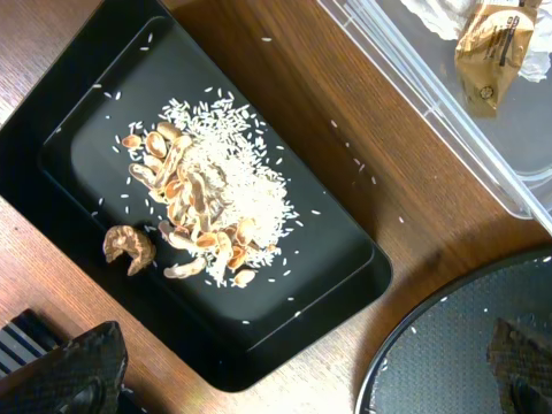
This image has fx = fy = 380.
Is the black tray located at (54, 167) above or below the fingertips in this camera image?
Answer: above
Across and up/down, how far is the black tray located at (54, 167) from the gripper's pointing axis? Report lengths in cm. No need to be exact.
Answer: 21 cm left; 3 cm down
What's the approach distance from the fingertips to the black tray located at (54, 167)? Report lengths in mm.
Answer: 217 mm
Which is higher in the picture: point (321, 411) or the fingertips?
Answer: the fingertips
